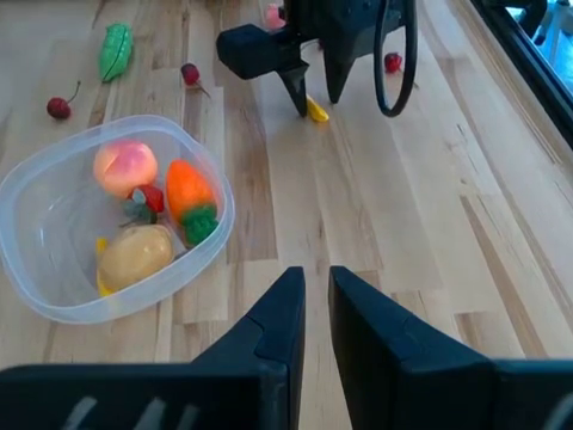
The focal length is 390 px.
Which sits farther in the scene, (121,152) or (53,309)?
(121,152)

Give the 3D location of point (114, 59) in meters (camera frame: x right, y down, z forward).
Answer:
(-0.204, -0.184, 0.453)

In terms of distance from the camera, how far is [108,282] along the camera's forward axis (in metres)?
0.283

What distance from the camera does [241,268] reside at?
0.328 m

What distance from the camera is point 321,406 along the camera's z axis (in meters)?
0.272

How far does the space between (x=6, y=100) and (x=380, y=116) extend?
0.425 m

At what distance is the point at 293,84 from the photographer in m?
0.387

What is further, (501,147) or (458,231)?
(501,147)

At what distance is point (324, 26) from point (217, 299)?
0.252m

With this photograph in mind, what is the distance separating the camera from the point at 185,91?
449mm

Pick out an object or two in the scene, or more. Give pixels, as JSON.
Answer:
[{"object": "clear tupperware", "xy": [37, 287]}]

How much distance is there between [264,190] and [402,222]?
13.2 centimetres

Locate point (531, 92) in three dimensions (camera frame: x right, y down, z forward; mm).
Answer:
(290, -145, 458)

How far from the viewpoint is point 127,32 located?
1.563ft

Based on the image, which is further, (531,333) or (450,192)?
(450,192)

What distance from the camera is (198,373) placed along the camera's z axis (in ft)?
0.115

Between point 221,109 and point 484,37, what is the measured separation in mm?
367

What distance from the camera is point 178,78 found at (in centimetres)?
46.3
